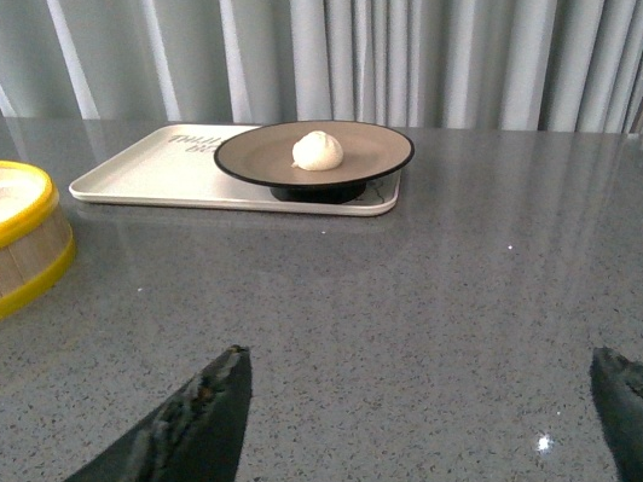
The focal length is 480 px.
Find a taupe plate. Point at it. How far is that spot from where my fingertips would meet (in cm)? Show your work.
Where the fingertips would meet: at (409, 360), depth ≈ 10.0 cm
Taupe plate: at (256, 156), depth ≈ 57.4 cm
Ahead = object depth - fingertip depth = 57.4 - 10.0 = 47.4 cm
Right of the fingertips ≈ -14.5 cm
Down from the fingertips ≈ -13.7 cm
Distance = √(ahead² + right² + down²) = √(47.4² + (-14.5)² + (-13.7)²) = 51.4 cm
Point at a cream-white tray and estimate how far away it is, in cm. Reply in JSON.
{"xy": [168, 168], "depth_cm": 63.0}
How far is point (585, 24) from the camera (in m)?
0.700
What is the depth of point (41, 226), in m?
0.390
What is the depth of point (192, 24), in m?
0.770
